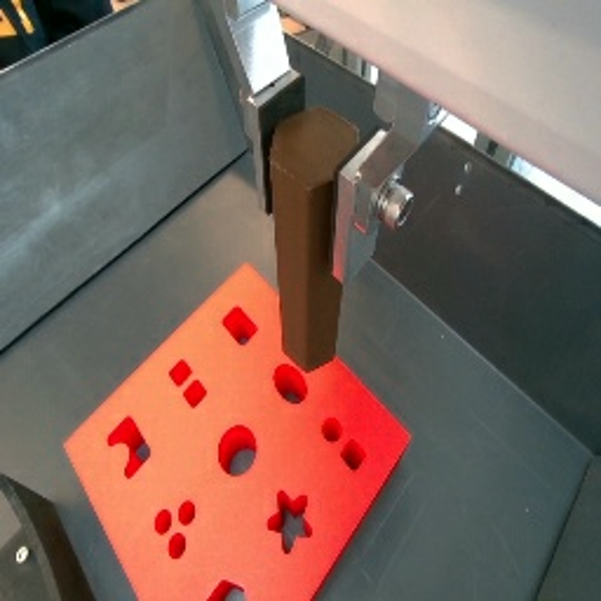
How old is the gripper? Can't tell from the photo
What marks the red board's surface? Cut-out holes of various shapes
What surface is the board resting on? It rests on the flat grey floor of a dark-walled bin.
Can you tell how far the peg at pixel [313, 238] is from the camera in cm? Roughly is fine. From the viewpoint of this photo, the peg at pixel [313, 238] is 13 centimeters away.
